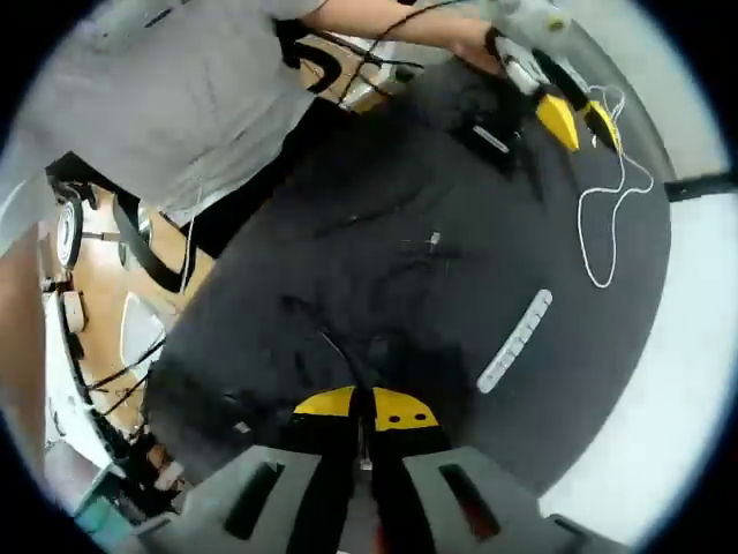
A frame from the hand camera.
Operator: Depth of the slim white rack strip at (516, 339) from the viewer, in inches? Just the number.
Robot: 8.3
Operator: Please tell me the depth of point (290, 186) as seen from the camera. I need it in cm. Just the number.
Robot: 20.3
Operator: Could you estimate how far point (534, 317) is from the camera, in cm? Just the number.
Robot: 21.0
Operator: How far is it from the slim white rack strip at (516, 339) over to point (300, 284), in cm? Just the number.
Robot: 21.9
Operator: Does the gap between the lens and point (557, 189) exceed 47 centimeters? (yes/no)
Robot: No.
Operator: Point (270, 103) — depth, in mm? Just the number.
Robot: 284
